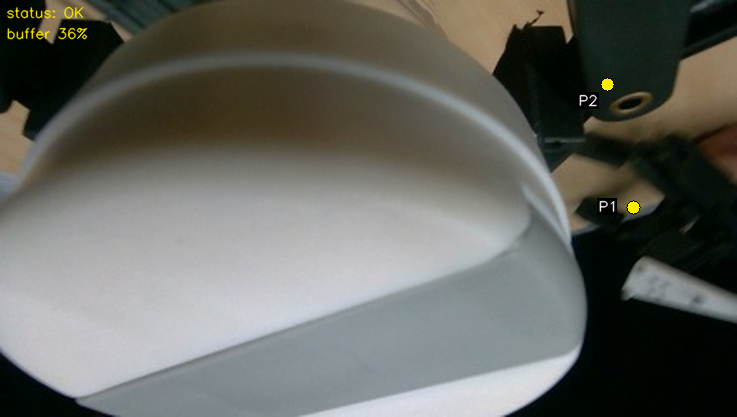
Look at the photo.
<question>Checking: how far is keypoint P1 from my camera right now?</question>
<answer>Roughly 39.3 centimeters.</answer>
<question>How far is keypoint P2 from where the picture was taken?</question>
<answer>Roughly 6.2 centimeters.</answer>
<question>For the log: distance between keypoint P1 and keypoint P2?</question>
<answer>Roughly 40.8 centimeters.</answer>
